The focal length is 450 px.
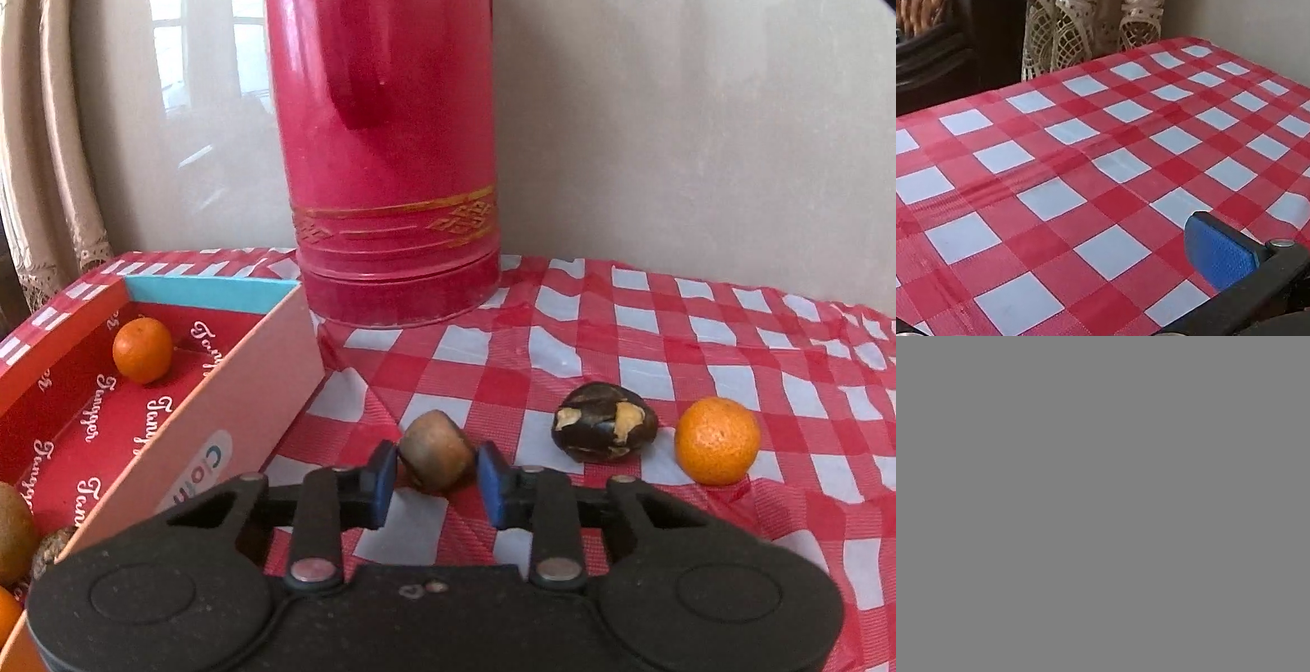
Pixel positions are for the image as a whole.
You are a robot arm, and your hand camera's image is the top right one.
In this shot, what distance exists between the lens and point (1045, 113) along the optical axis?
363 mm

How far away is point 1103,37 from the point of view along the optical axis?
604 millimetres

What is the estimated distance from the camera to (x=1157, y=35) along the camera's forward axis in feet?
2.005

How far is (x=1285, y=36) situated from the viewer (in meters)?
0.526

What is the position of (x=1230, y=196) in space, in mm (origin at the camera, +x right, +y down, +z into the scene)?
(89, 21, 305)

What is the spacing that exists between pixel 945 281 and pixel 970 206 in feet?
0.198

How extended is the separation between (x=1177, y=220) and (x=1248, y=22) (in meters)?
0.386

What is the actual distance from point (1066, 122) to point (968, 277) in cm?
17.0

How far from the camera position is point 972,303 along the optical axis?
20.8 cm

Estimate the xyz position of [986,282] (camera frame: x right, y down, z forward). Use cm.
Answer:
(-5.8, 6.0, 21.9)

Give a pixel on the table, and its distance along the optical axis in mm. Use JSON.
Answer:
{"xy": [1099, 149], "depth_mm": 328}

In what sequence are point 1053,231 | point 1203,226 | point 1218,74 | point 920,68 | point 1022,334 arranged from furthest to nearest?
point 920,68
point 1218,74
point 1053,231
point 1022,334
point 1203,226

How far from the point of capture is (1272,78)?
19.42 inches

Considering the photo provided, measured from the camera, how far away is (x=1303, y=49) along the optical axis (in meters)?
0.515

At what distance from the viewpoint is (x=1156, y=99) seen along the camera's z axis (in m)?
0.411

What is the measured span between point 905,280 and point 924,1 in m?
0.646

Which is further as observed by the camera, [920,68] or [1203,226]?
[920,68]

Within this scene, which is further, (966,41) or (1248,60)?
(966,41)
